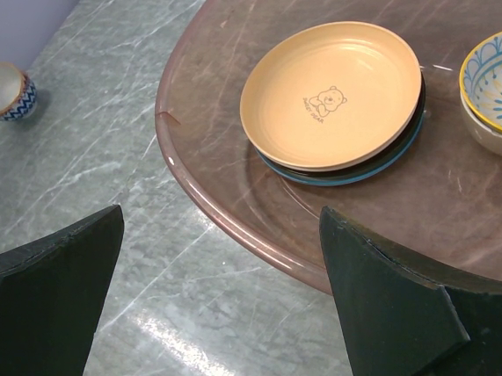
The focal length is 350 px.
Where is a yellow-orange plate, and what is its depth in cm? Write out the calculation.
Location: (331, 95)
Edges: (248, 138), (414, 55)
Span in the image = sqrt((414 - 248)^2 + (138 - 55)^2) = 186 px
Real span ≈ 19.5 cm
Depth = focal length * real span / span in the image = 350 * 19.5 / 186 = 36.7 cm
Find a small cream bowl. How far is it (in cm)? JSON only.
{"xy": [483, 86], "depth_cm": 33.0}
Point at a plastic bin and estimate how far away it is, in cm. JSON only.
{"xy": [207, 199], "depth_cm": 26.4}
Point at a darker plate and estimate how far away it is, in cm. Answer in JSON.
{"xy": [367, 168], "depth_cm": 35.8}
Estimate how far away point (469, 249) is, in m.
0.32
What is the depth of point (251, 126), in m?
0.41
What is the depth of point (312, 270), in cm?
21.0
